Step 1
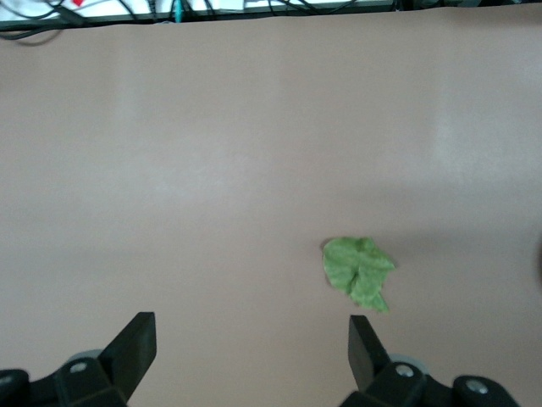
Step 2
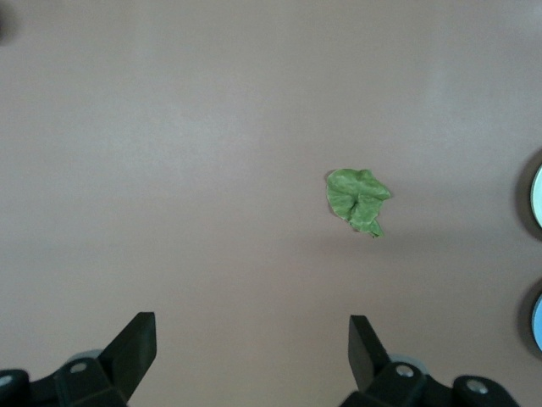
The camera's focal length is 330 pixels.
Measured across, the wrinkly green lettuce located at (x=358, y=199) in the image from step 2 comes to 100 millimeters.
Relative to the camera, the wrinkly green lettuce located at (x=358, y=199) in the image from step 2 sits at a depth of 588 millimeters.
